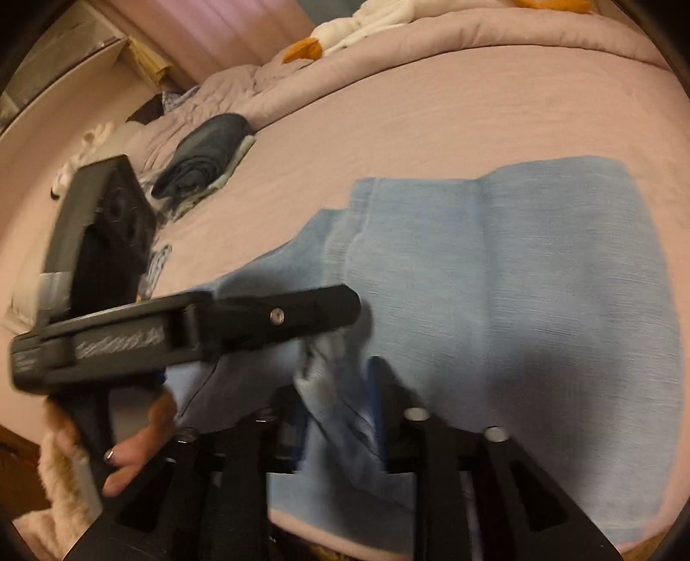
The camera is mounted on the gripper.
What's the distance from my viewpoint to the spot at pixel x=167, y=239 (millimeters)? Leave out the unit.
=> 510
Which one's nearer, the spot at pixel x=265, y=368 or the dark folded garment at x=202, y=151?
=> spot at pixel x=265, y=368
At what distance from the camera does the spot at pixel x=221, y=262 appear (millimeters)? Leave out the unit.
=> 282
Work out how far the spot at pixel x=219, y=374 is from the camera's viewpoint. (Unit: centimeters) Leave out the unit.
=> 18.8
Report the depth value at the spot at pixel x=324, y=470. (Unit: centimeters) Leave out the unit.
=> 11.5
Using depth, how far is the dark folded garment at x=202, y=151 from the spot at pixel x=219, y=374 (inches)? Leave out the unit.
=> 18.1
